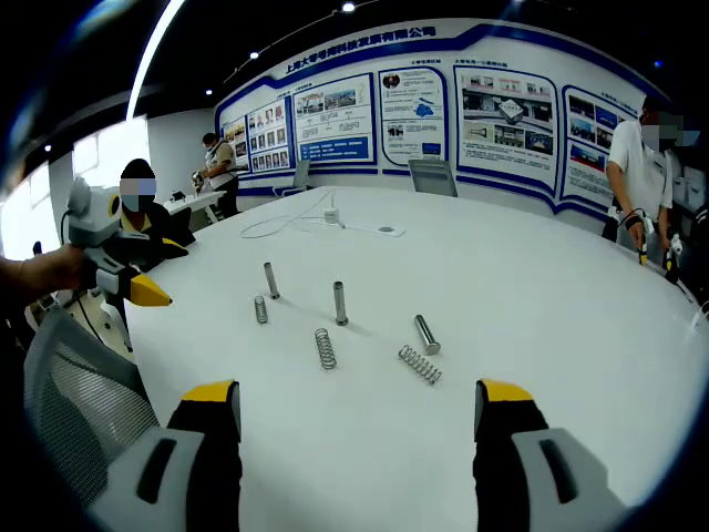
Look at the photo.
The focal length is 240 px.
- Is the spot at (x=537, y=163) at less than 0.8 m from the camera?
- no
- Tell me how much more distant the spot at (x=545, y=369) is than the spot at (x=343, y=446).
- 0.03 m
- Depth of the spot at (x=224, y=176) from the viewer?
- 2.12 m
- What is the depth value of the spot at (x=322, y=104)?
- 2.20 m
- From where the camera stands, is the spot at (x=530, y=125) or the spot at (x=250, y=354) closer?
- the spot at (x=250, y=354)
